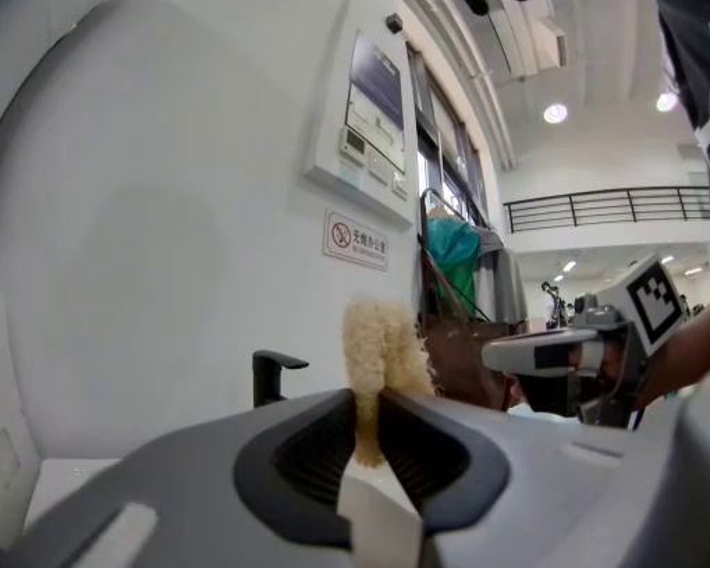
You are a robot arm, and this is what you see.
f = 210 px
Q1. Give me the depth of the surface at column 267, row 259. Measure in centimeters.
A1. 38.3 centimeters

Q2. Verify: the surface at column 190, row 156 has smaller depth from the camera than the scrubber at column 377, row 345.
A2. no

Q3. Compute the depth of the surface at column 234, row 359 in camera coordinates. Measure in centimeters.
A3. 32.4 centimeters

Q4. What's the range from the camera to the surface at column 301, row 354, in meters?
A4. 0.427 meters

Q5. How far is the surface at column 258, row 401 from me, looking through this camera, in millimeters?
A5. 257 millimeters

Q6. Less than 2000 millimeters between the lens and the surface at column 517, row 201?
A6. no

